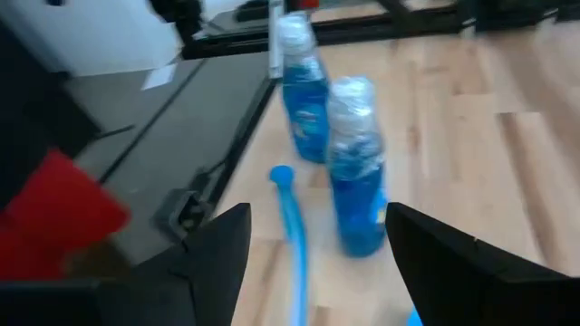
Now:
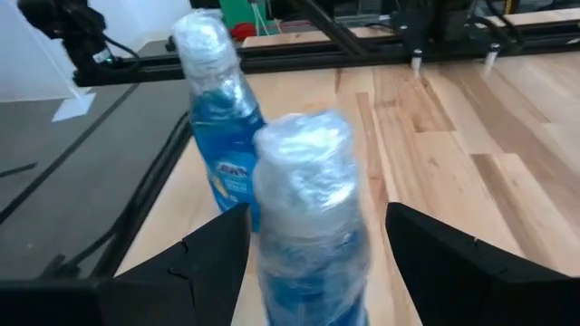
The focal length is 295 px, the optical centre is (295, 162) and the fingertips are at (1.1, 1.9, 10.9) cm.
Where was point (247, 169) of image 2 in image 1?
[318, 115]
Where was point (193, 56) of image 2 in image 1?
[287, 42]
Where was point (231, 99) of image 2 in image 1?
[309, 68]
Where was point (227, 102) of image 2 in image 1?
[307, 71]
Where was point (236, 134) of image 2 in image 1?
[311, 91]
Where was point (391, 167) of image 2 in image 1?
[427, 123]
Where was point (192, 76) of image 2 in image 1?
[286, 55]
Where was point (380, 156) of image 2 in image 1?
[419, 114]
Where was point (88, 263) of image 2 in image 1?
[214, 177]
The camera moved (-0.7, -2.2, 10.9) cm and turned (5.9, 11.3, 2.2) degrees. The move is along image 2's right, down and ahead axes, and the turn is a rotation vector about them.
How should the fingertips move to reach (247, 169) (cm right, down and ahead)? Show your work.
Same point in image 1: (318, 115)
Lens distortion: small
Corrected for the turn = (318, 115) rotated by (-5.9, -11.3, -2.2) degrees = (258, 146)
Shift in y = 146 − 169 = -23 px
Pixels from centre = 146 − 162 = -16 px
Depth = (focal length × move down − pixels from centre × move ahead) ÷ shift = (295 × (-2.2) − (-16) × 10.9) ÷ (-23) = (-649 − (-174.4)) ÷ (-23) = -474.6 ÷ (-23) = 20.6 cm
Right of the camera = (x − centre x) × depth ÷ focal length = (247 − 295) × 20.6 ÷ 295 = -3.4 cm
Down from the camera = (y − centre y) × depth ÷ focal length = (169 − 162) × 20.6 ÷ 295 = 0.5 cm
Offset = (right, down, depth) − fingertips = (-3.4, 0.5, 20.6) − (1.1, 1.9, 10.9) = (-4.5, -1.4, 9.7) cm
Would closing now pinch that exact spot? no
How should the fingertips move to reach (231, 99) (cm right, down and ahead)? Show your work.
Same point in image 1: (309, 68)
Lens distortion: small
Corrected for the turn = (309, 68) rotated by (-5.9, -11.3, -2.2) degrees = (248, 100)
Shift in x = 248 − 231 = 17 px
Pixels from centre = 248 − 295 = -47 px
Depth = (focal length × move right − pixels from centre × move ahead) ÷ shift = (295 × (-0.7) − (-47) × 10.9) ÷ 17 = (-206.5 − (-512.3)) ÷ 17 = 305.8 ÷ 17 = 18.0 cm
Right of the camera = (x − centre x) × depth ÷ focal length = (231 − 295) × 18.0 ÷ 295 = -3.9 cm
Down from the camera = (y − centre y) × depth ÷ focal length = (99 − 162) × 18.0 ÷ 295 = -3.8 cm
Offset = (right, down, depth) − fingertips = (-3.9, -3.8, 18.0) − (1.1, 1.9, 10.9) = (-5.0, -5.7, 7.1) cm
Would closing now pinch that exact spot? no
